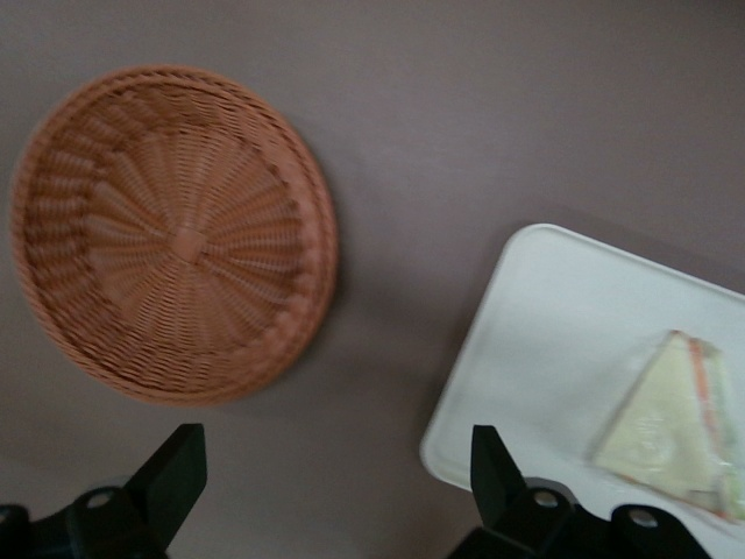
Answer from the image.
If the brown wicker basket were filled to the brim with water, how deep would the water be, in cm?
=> 4.5
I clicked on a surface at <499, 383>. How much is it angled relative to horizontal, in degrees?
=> 1
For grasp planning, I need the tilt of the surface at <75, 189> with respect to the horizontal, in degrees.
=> 52
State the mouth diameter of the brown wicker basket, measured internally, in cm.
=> 27.5
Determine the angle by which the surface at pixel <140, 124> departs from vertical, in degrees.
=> 39
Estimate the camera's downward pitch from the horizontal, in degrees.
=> 79
